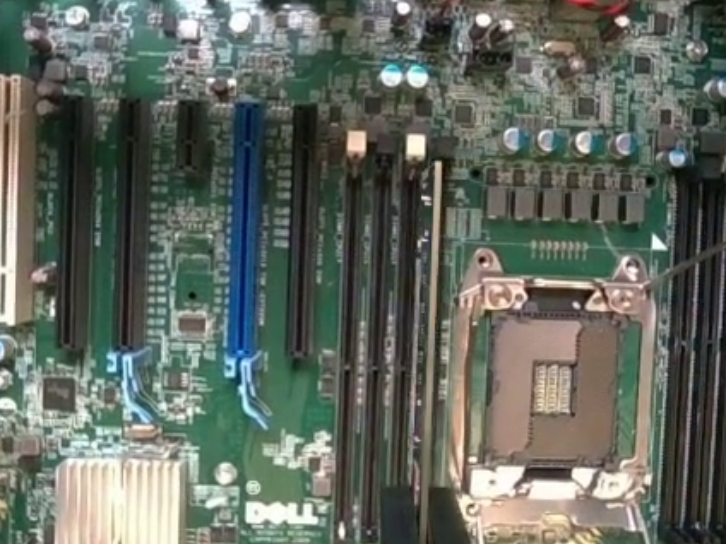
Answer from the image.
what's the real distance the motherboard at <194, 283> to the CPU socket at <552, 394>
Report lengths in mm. Looks like 140 mm.
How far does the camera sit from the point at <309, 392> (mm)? 251 mm from the camera.
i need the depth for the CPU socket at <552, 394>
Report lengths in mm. About 255 mm from the camera.
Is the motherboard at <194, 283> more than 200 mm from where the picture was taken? yes
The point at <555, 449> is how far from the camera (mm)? 254 mm or so.
